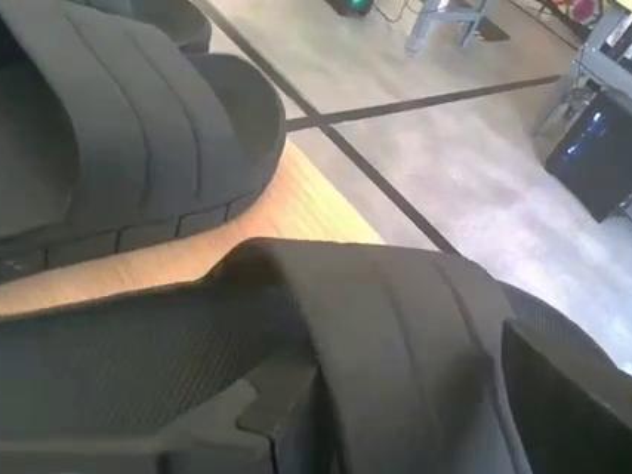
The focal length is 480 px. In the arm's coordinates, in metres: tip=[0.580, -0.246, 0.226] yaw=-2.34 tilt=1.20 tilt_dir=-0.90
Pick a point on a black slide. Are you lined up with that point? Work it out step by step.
Black slide: at (381, 341)
Where the gripper would land if lowered straight down: (425, 344)
Error right in the image ≈ -0.014 m
Error up in the image ≈ -0.008 m
Image right, in the arm's axes = (cos(yaw), sin(yaw)) = (cos(-2.34), sin(-2.34)) = (-0.696, -0.718)
Image up, in the arm's axes = (-sin(yaw), cos(yaw)) = (0.718, -0.696)
Move = error right × image right + error up × image up = -0.014 × (-0.696, -0.718) + (-0.008) × (0.718, -0.696) = (0.004, 0.016) m
New position = tip + move = (0.580, -0.246) + (0.004, 0.016) = (0.584, -0.230) m
Distance to move = √(0.004² + 0.016²) = 0.016 m
Lined up (within 0.02 m)? 0.016 < 0.02, so yes
